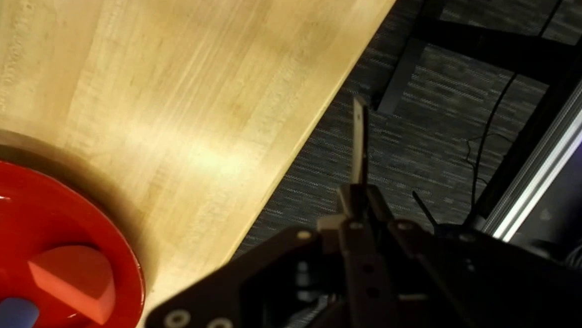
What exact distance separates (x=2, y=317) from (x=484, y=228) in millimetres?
548

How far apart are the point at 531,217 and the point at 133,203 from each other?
1.489 feet

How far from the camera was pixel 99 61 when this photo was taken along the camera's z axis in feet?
0.933

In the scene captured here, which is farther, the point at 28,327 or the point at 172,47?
the point at 28,327

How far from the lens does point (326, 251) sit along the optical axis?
0.120 meters

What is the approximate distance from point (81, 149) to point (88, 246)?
0.323 feet

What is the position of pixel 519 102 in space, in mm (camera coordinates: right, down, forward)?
(875, -236, 1398)

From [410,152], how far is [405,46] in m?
0.418

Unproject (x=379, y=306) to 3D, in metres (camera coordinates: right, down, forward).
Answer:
(0.019, 0.032, 0.080)

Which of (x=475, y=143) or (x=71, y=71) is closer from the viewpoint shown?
(x=71, y=71)

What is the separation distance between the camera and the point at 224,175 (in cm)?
32.8

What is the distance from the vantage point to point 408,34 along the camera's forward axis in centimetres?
123.2

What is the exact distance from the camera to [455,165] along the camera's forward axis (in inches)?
58.31

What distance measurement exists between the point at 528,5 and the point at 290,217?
3.712 ft

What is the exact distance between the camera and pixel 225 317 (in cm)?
8.5

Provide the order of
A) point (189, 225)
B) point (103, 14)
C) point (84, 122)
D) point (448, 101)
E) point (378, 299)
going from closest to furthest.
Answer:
point (378, 299) → point (103, 14) → point (84, 122) → point (189, 225) → point (448, 101)

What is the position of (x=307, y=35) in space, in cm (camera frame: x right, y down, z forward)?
(1.2, -9.8, 28.2)

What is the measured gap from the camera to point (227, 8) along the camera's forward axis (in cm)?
27.3

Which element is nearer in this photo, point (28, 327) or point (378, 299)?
point (378, 299)

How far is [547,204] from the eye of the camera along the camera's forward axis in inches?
17.14

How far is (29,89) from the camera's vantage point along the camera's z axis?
29.1cm

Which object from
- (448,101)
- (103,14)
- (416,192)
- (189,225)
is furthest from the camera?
(416,192)

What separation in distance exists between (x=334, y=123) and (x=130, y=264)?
1075 millimetres
